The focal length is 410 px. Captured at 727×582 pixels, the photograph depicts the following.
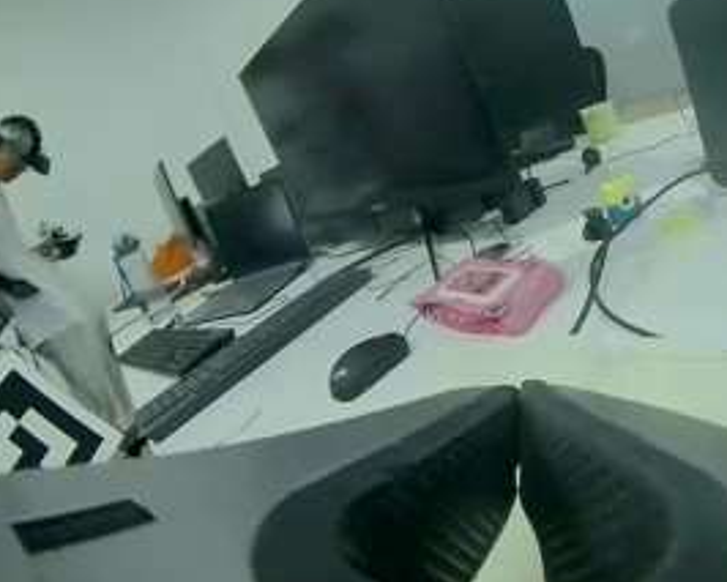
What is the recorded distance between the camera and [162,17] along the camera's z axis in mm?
2499

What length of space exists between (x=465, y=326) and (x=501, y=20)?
2.576 feet

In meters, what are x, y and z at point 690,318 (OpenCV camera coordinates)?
(0.255, 0.037, 0.271)

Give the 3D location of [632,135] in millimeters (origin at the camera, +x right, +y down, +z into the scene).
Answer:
(636, -359, 802)

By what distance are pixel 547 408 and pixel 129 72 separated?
124.48 inches

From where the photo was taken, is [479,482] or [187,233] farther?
[187,233]

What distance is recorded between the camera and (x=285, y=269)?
1115 millimetres

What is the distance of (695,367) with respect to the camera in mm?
230

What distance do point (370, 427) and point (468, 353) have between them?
32.8 centimetres

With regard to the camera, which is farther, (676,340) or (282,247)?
(282,247)

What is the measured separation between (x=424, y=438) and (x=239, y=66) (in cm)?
328.0

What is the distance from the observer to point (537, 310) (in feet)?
1.288

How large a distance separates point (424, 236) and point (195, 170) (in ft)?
6.100

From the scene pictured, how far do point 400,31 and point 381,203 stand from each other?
315mm

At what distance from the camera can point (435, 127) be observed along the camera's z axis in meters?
0.507

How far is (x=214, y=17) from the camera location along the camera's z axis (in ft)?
8.755

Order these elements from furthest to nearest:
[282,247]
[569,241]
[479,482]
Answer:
[282,247], [569,241], [479,482]

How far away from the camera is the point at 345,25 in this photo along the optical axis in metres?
0.529

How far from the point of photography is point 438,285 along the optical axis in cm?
50.1

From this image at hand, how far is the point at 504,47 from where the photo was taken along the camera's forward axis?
831 mm

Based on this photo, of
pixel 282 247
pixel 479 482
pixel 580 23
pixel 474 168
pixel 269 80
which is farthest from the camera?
pixel 580 23

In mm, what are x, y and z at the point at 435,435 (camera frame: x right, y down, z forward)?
(14, 30, 87)

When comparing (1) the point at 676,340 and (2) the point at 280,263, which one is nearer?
(1) the point at 676,340
